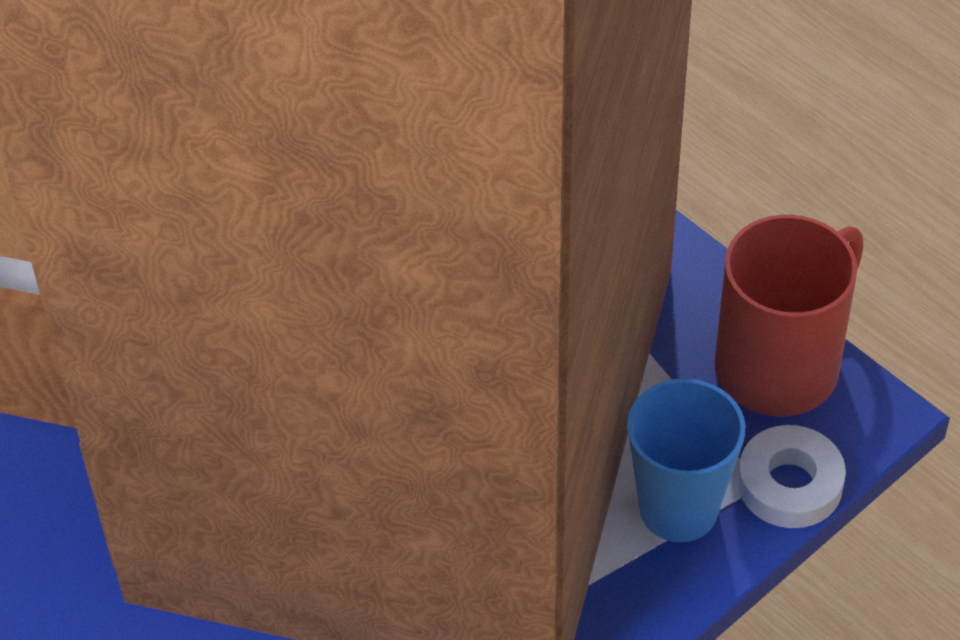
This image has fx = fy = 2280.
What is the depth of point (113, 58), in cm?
106.1
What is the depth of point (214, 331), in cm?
121.5
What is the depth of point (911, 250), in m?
2.428
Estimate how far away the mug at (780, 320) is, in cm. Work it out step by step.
Real span ≈ 13.8 cm
Opposite edges: (763, 413), (801, 216)
Span in pixels = √((801 - 763)² + (413 - 216)²) = 201 px
Depth = focal length · real span / span in pixels = 2280 · 13.8 / 201 = 156.5 cm
